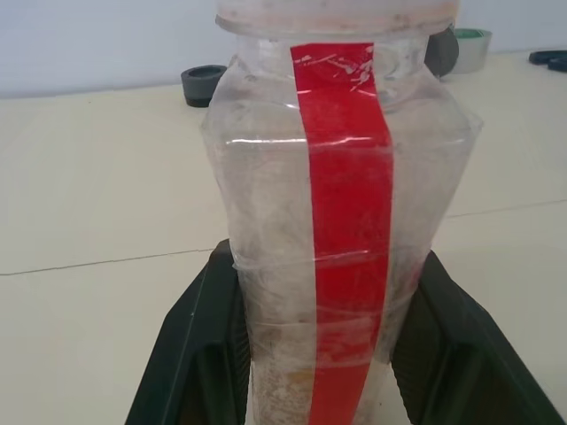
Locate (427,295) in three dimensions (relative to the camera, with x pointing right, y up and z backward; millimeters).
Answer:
(26, -14, -63)

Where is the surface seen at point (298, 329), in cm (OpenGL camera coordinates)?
(0.3, -2.1, -6.6)

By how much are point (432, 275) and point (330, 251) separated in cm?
2.3

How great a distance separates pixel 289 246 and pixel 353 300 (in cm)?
1.5

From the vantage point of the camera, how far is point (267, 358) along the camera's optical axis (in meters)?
0.072

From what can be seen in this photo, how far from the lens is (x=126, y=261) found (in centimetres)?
22.5

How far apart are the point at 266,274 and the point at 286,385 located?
2.8 cm

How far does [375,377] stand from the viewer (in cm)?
7.4

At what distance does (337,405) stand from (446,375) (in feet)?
0.085

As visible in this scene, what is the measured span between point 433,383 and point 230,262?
0.143 feet

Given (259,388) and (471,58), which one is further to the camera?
(471,58)

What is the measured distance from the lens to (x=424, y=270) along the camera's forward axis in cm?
6.7

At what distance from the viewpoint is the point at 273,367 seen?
2.88 inches

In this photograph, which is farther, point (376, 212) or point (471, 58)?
point (471, 58)

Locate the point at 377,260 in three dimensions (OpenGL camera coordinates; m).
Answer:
(0.016, -0.008, -0.060)

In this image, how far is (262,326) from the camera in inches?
2.69

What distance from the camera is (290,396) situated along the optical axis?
0.250 feet

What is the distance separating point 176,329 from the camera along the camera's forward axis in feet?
0.199

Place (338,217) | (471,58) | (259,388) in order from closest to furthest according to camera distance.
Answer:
1. (338,217)
2. (259,388)
3. (471,58)

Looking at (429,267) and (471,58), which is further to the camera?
(471,58)

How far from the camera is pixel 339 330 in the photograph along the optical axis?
65mm

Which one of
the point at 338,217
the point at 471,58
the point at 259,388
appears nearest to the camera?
the point at 338,217
